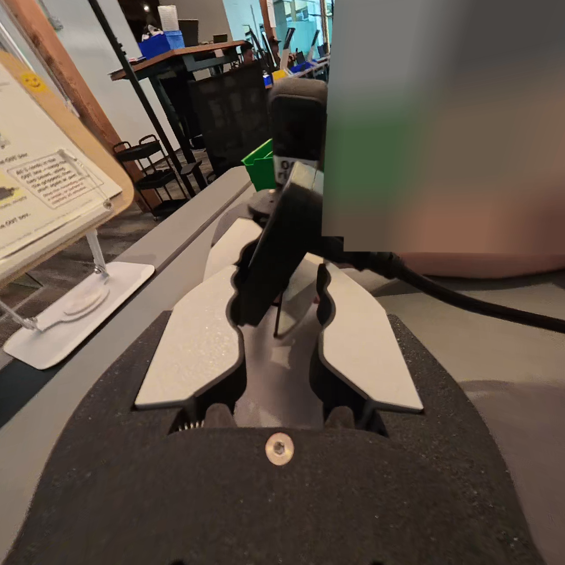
Question: How far into the scene is the yellow smiley sticker at pixel 33,82, counting from the camera? Roughly is fine. Answer in a sentence.
Answer: The yellow smiley sticker at pixel 33,82 sits 33cm from the camera.

Question: What's the z-distance of the printed sheet at pixel 45,183 from the camera? Roughly is fine. Answer in a sentence.
Answer: Looking through the camera, the printed sheet at pixel 45,183 is about 32cm away.

Question: how much farther is point 115,25 compared to point 122,479
Roughly is fine. Answer in a sentence.
Answer: Point 115,25 sits deeper in the scene than point 122,479, by 390cm.

Question: I'd like to know which is nearer the camera: point 196,322 or point 511,425. Answer in a sentence.
Answer: When point 196,322 and point 511,425 are compared by distance to the camera, the closer is point 196,322.

Question: Which is closest to the camera between point 105,245 and point 515,355? Answer in a sentence.
Answer: In this photo, of point 105,245 and point 515,355, the one closer to the camera is point 515,355.

